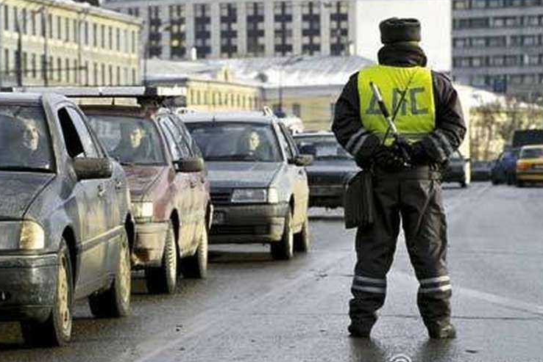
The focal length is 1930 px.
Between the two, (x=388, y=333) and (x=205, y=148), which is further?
(x=205, y=148)

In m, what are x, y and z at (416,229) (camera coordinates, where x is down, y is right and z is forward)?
(0.28, 0.84, 11.30)

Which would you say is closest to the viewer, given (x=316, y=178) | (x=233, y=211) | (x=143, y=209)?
(x=143, y=209)

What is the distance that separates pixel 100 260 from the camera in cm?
1218

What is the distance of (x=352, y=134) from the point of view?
1123 centimetres

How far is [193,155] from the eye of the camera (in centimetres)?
1743

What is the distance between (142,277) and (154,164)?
1663 millimetres

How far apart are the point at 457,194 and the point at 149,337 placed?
4401 centimetres

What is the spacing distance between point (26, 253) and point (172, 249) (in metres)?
4.83

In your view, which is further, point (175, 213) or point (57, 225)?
point (175, 213)

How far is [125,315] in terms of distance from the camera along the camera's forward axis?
43.1 feet

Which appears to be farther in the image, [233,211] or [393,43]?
[233,211]

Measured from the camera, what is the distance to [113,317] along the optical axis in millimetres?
13015

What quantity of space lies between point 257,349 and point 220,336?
0.83m

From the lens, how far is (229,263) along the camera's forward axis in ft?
63.9

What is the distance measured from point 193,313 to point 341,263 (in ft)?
20.2

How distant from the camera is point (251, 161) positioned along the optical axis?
21.1 metres

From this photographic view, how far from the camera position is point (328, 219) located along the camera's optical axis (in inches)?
1304

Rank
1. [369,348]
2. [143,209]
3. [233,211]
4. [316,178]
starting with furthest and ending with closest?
[316,178]
[233,211]
[143,209]
[369,348]

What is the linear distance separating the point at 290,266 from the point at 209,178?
63.8 inches

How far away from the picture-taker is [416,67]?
11.3 m

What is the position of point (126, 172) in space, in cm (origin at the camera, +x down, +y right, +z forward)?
(-7, -117, 1561)

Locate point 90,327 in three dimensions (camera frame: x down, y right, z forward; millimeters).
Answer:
(937, -1156, 12366)
